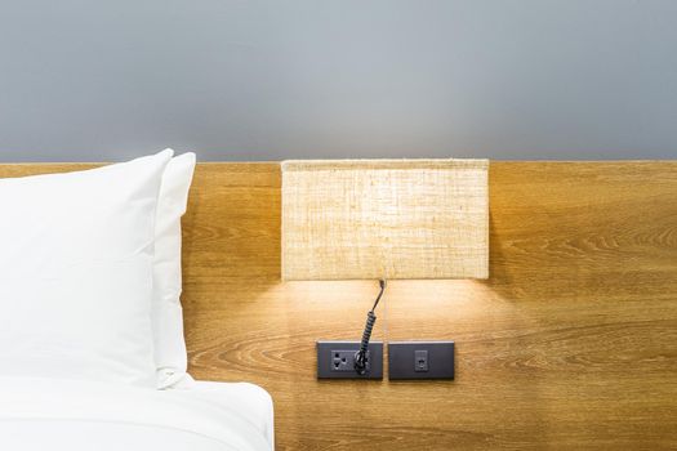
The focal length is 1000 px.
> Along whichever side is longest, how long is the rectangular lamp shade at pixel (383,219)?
1.2 feet
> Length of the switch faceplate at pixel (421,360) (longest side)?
0.4 feet
